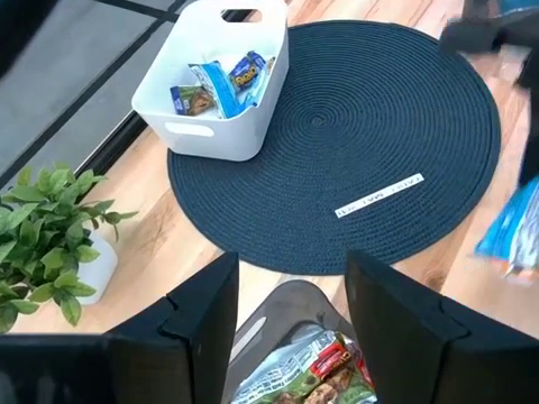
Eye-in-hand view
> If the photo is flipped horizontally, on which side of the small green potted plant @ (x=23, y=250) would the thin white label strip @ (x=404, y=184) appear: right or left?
Left.
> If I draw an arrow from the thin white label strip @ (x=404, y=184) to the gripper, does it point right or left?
Left.
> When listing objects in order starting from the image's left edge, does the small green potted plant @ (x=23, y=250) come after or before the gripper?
Before.
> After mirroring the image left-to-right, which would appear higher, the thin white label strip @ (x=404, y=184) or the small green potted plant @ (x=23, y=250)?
The thin white label strip.
